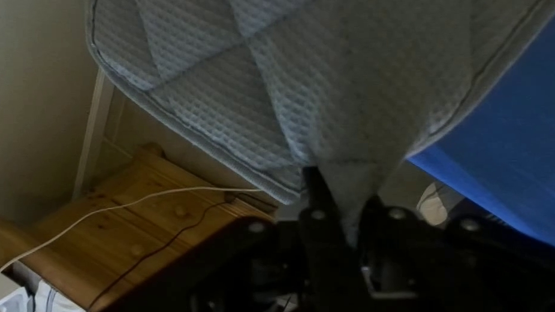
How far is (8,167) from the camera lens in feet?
4.282

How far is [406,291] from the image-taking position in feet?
0.345

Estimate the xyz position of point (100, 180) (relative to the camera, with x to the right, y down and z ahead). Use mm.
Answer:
(-730, 101, 1781)

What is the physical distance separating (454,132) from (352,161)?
0.169 meters

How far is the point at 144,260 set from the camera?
1.147 meters

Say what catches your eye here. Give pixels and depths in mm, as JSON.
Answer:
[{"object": "grey potholder", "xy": [289, 36], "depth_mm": 174}]

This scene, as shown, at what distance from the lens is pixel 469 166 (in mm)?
318

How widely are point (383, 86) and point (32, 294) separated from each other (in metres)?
1.199

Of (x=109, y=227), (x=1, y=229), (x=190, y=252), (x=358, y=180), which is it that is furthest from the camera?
(x=109, y=227)

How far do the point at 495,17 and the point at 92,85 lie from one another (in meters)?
1.508

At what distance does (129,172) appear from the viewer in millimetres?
1467

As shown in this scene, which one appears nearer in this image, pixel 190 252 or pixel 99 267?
pixel 190 252

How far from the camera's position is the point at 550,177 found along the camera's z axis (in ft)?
0.987

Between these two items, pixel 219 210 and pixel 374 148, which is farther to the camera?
pixel 219 210

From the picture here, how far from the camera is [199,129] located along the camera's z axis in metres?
0.192

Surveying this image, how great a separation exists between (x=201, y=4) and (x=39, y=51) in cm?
118.3

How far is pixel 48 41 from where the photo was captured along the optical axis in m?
1.179

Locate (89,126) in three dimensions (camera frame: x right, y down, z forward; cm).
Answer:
(-69.4, -10.8, 158.2)
